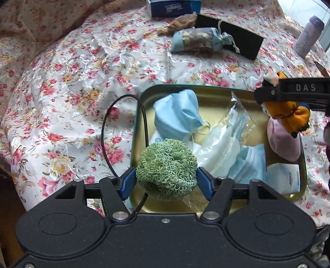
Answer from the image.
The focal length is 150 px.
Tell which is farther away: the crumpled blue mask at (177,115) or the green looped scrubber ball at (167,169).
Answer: The crumpled blue mask.
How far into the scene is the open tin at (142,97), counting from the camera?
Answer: 23.4 centimetres.
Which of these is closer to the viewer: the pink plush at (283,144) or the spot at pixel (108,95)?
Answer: The pink plush at (283,144).
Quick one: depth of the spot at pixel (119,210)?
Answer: 6.3 centimetres.
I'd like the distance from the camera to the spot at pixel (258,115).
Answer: 25.2 centimetres.
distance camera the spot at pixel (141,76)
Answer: 26.8 centimetres.
